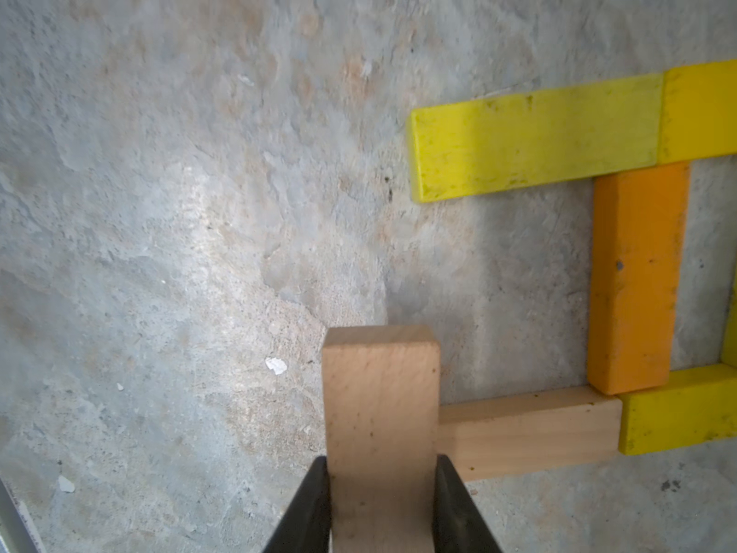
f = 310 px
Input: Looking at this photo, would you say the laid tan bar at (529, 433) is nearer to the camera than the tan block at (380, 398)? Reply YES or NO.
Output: NO
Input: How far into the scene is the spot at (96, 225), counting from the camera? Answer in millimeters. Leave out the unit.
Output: 124
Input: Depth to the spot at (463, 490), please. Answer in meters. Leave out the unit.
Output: 0.076
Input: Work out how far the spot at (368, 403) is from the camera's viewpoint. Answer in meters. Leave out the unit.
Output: 0.077
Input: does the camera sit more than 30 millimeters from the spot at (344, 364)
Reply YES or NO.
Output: YES
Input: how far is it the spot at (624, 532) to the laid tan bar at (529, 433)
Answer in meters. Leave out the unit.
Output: 0.105
